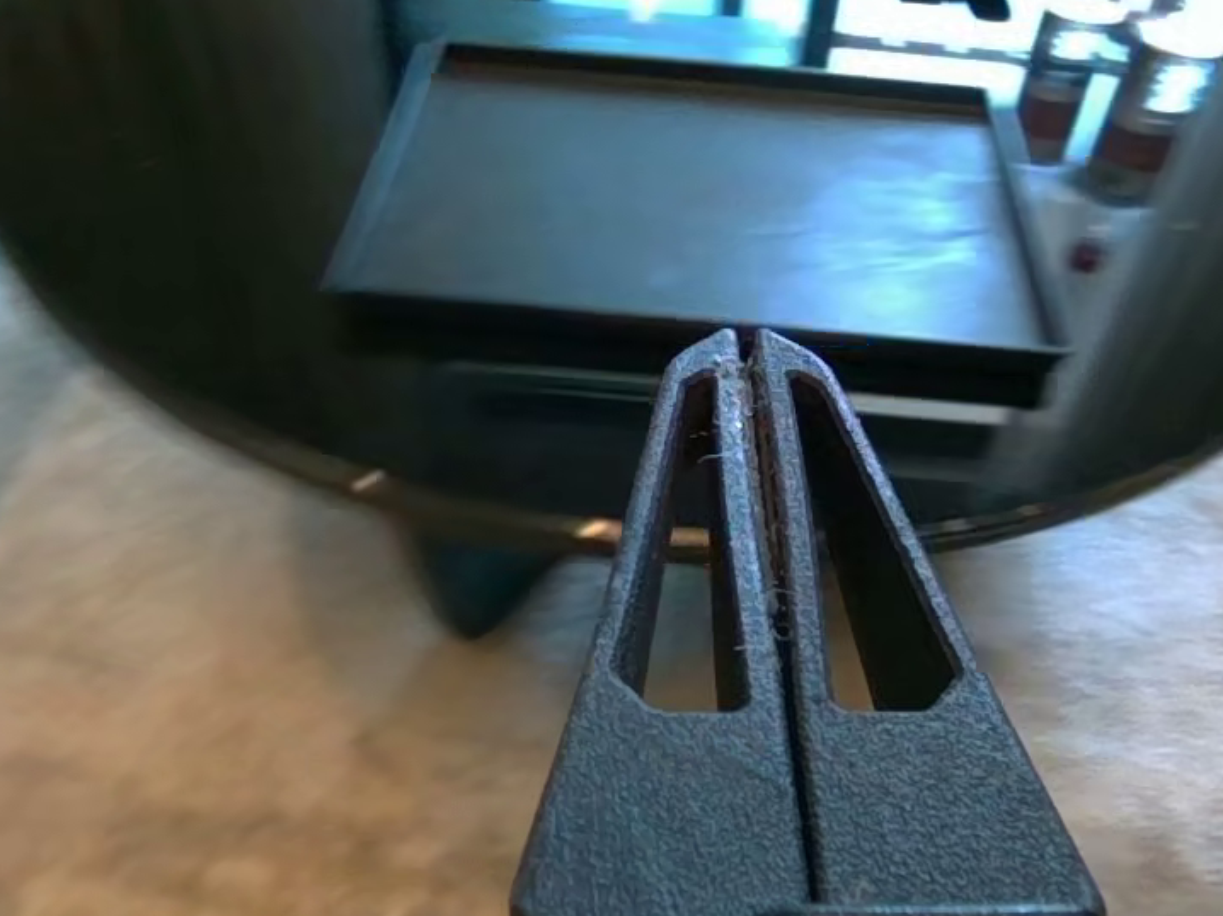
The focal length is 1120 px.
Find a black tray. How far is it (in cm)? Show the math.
Pixel: (622, 203)
Edges: (360, 192), (1031, 247)
Size in the image = sqrt((1031 - 360)**2 + (247 - 192)**2) = 673 px
Actual size ~ 35.1 cm
Distance from the camera = focal length * actual size / size in the image = 1120 * 35.1 / 673 = 58.4 cm
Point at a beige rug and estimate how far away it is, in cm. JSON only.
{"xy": [191, 794], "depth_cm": 82.1}
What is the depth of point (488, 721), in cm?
87.4
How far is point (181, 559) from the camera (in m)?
0.965
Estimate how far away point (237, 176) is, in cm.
59.8
